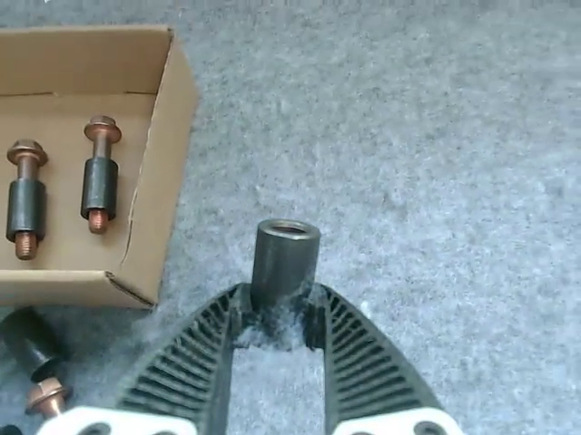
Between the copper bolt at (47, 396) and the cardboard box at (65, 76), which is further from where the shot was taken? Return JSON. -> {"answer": "cardboard box"}
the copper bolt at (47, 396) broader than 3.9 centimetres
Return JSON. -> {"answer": false}
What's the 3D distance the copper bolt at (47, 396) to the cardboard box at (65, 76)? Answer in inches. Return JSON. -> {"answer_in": 7.8}
